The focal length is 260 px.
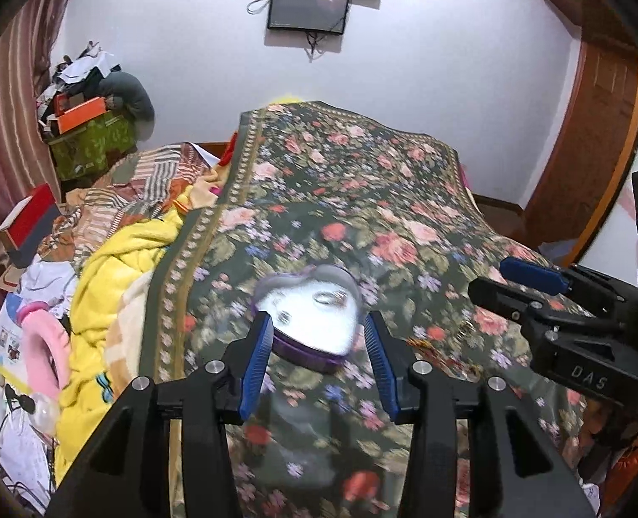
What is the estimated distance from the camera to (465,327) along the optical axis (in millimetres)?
264

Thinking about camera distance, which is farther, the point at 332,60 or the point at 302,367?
the point at 332,60

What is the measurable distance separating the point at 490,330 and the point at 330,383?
0.698ft

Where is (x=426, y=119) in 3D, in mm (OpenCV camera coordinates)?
(685, -883, 1365)

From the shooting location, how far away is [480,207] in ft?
5.94

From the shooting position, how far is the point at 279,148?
1.867 ft

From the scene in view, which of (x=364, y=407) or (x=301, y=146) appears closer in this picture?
(x=364, y=407)

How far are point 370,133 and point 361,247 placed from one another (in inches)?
22.65

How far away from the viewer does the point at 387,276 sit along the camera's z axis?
28.1 centimetres

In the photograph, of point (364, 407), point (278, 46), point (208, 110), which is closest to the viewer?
point (364, 407)

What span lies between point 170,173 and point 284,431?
898 millimetres

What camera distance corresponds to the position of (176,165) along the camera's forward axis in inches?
31.27

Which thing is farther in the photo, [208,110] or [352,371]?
[208,110]

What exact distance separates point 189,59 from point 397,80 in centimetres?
119.4

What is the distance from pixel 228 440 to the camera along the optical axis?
15.8 centimetres

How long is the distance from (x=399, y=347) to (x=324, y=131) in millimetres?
715

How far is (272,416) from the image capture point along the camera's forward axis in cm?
16.8

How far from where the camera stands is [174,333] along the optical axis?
219 millimetres

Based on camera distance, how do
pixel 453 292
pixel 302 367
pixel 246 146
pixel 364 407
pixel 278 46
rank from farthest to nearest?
1. pixel 278 46
2. pixel 246 146
3. pixel 453 292
4. pixel 302 367
5. pixel 364 407

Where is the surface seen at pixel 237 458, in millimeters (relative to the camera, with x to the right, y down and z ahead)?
(-62, 153, 147)

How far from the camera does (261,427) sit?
163mm

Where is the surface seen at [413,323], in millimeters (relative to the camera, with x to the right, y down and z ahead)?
(101, 70, 260)

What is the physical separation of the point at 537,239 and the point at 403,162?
185.2 centimetres
